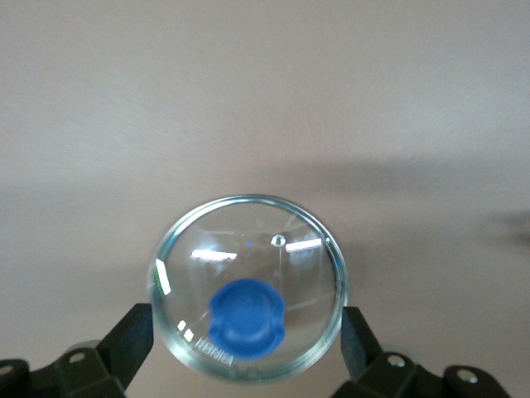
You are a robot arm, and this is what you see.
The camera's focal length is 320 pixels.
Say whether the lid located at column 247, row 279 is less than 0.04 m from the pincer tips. nope
